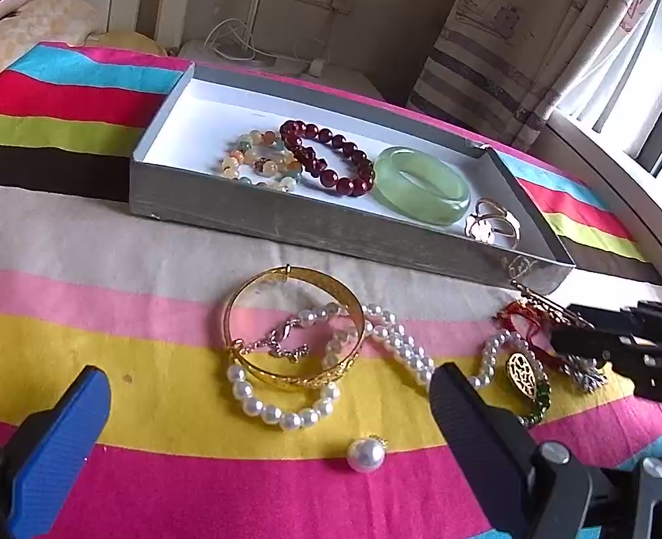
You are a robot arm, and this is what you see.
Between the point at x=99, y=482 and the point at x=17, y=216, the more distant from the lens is the point at x=17, y=216.
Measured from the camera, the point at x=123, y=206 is nineteen centimetres away.
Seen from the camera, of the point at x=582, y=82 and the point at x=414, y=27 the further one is the point at x=414, y=27.
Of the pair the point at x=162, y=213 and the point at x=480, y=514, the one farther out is the point at x=162, y=213.
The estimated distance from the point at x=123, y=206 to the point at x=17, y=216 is six centimetres.
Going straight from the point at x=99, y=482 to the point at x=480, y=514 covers fifteen centimetres.
